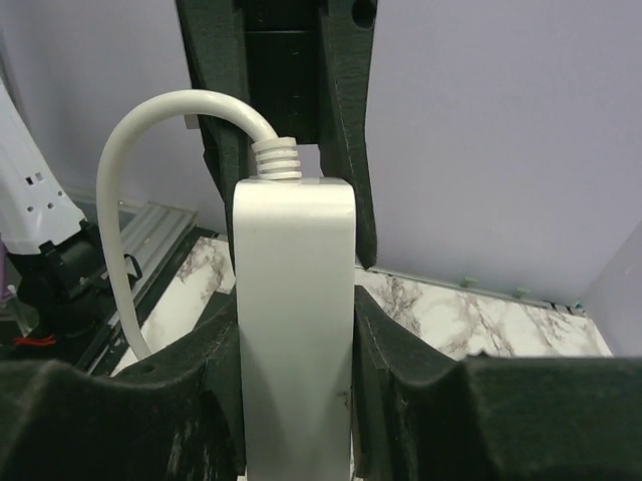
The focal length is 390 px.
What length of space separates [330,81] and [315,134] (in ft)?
0.174

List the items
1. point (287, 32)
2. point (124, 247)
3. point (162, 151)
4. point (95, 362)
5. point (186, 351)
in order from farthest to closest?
1. point (162, 151)
2. point (124, 247)
3. point (95, 362)
4. point (287, 32)
5. point (186, 351)

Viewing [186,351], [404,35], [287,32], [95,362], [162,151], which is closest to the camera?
[186,351]

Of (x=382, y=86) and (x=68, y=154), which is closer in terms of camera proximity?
(x=382, y=86)

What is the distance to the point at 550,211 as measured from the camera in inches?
25.55

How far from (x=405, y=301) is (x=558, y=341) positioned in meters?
0.254

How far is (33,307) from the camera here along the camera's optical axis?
0.457 m

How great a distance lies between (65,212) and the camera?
41.3 cm

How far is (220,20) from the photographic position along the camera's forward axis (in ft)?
0.399

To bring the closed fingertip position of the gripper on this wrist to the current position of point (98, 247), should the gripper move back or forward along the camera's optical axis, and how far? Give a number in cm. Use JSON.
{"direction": "forward", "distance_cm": 29.6}

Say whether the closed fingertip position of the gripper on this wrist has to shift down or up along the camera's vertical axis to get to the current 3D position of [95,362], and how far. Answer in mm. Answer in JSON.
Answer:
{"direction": "down", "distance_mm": 128}

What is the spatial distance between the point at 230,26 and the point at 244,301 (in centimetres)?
8.6

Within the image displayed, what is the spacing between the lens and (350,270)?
0.105 metres

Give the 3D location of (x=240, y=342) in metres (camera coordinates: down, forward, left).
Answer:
(0.027, 0.108, 0.023)

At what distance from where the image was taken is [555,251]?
691 mm

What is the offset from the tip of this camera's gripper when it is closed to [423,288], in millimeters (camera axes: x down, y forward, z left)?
(58, 529, -178)

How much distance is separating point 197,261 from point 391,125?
0.374 meters

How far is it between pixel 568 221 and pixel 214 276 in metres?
0.592

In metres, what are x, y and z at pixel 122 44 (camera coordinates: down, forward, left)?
(-0.291, 0.568, 0.294)

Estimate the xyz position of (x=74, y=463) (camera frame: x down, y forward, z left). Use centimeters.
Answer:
(2.4, 4.2, 2.7)

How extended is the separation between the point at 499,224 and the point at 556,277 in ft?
0.548

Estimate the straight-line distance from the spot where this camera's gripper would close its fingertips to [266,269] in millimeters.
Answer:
48

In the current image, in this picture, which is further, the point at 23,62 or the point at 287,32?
the point at 23,62

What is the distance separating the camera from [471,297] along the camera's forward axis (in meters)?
0.680

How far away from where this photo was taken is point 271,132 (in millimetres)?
116

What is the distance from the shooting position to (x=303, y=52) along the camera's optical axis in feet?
0.505
